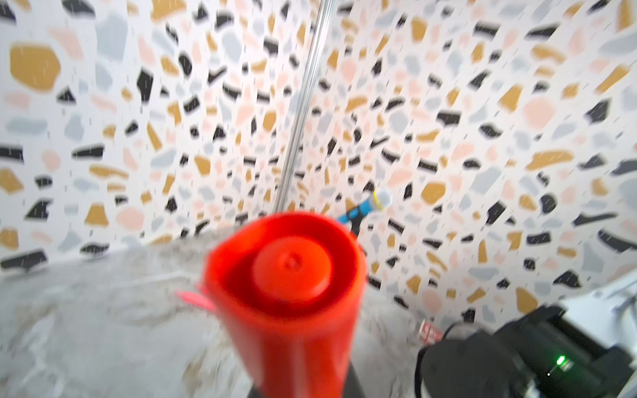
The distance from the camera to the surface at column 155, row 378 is 12.8 inches.
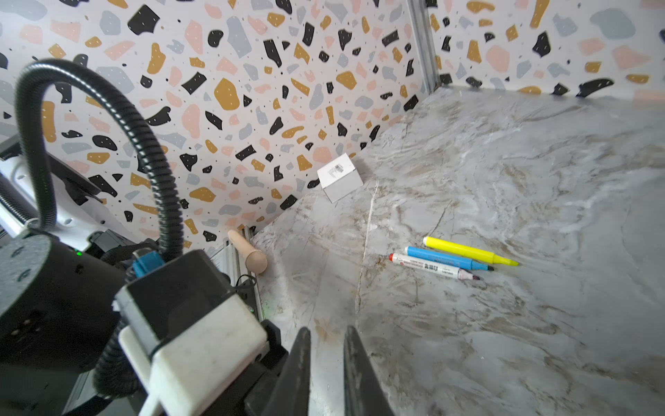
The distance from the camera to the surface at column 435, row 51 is 26.6 inches.
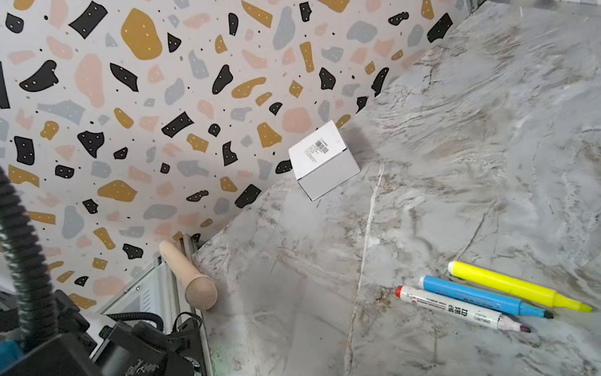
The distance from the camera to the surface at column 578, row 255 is 13.1 inches.
